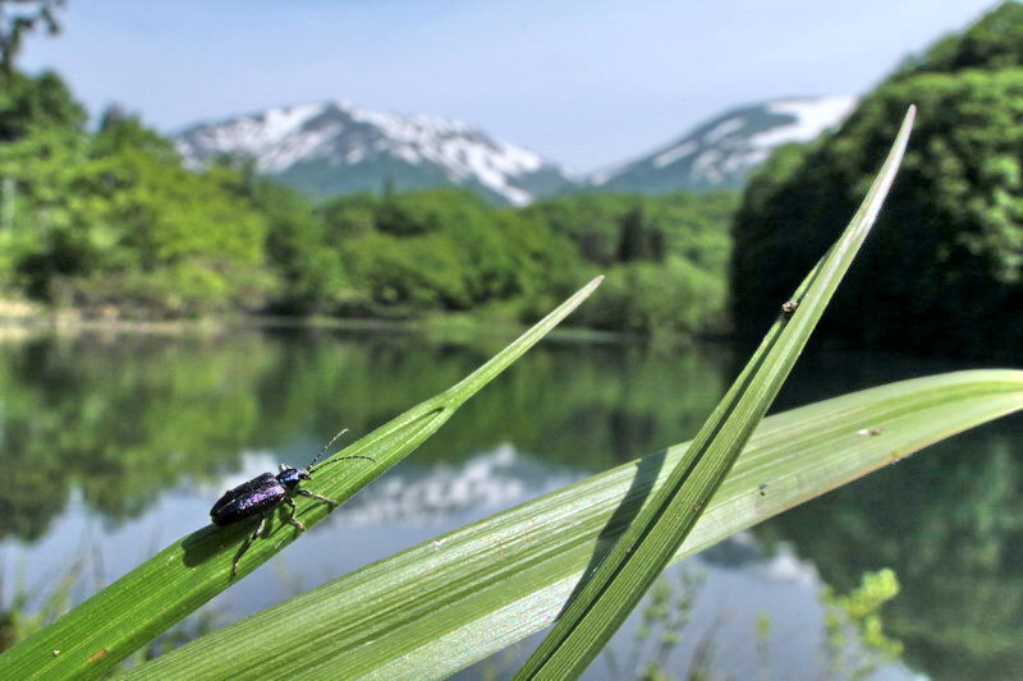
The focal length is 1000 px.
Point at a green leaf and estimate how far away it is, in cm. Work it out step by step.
Location: (703, 460)
Endpoints: (554, 675), (911, 107)
Size in pixels = √((911 − 554)² + (675 − 107)²) = 671 px
Physical size ≈ 5.5 cm
Depth = focal length × physical size ÷ size in pixels = 1000 × 5.5 ÷ 671 = 8.2 cm
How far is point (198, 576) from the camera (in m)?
0.083
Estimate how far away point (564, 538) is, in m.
0.083
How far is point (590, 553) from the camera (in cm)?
8.3
